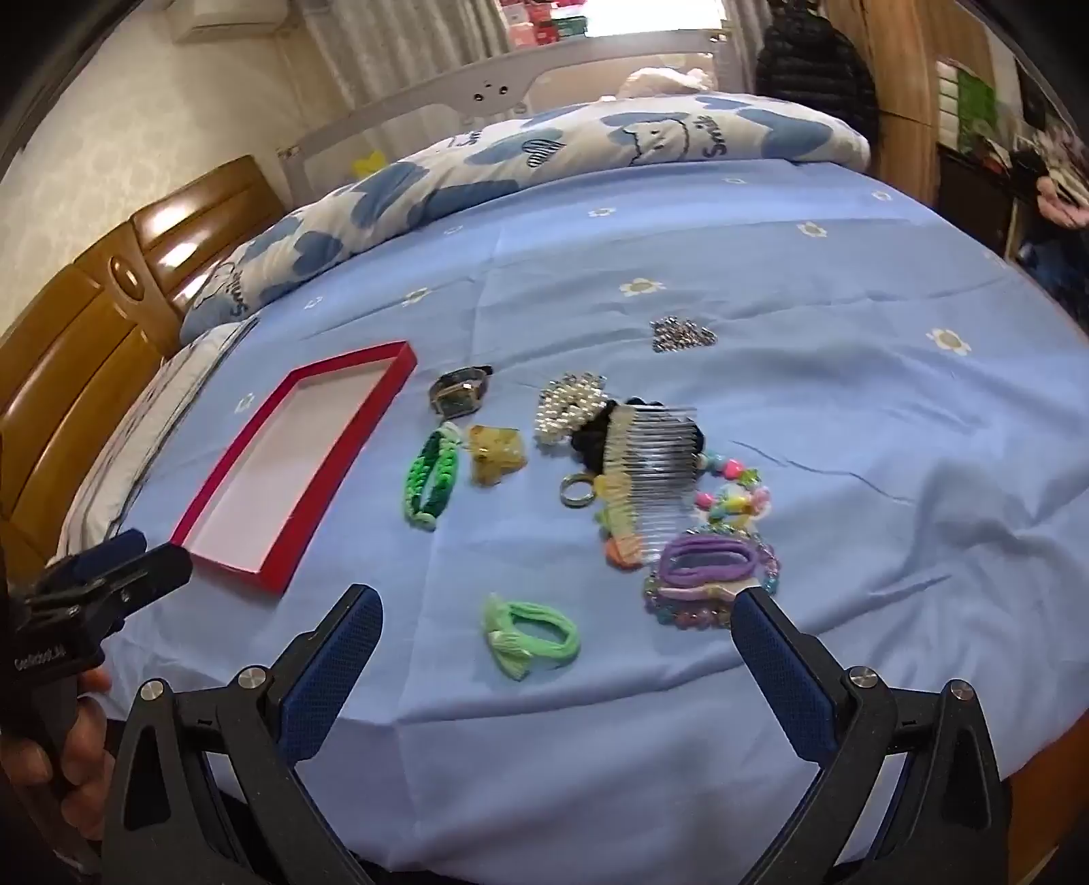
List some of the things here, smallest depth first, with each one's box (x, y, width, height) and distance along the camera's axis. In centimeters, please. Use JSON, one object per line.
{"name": "colorful bead bracelet", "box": [643, 521, 136, 108], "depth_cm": 17.7}
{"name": "light green hair tie", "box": [483, 594, 97, 86], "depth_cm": 17.7}
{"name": "purple hair tie", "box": [657, 534, 101, 55], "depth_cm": 19.0}
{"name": "colorful bead bracelet", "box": [694, 451, 76, 77], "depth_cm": 21.2}
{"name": "black scrunchie", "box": [570, 398, 135, 77], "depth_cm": 26.4}
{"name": "green braided bracelet", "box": [404, 427, 55, 104], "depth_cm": 30.0}
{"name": "pearl hair tie", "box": [534, 372, 73, 74], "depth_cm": 31.2}
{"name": "red shallow box", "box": [171, 341, 246, 254], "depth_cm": 32.9}
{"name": "wristwatch", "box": [429, 366, 64, 55], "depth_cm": 33.9}

